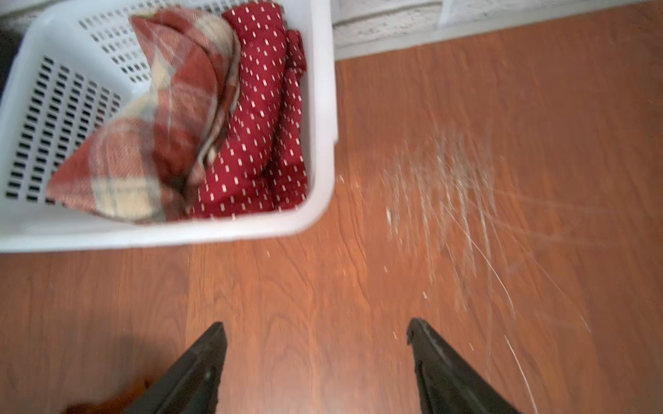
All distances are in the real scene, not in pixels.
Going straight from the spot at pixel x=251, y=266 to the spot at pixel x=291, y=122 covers 16.2 cm.
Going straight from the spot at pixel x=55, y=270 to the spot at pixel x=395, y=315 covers 44.2 cm.
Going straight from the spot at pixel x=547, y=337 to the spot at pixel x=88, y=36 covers 57.4 cm.
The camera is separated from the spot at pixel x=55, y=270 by 31.2 cm.
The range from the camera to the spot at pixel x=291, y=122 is 26.7 cm.
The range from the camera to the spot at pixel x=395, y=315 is 23.6 cm.
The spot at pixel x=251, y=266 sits 27.0 cm from the camera.
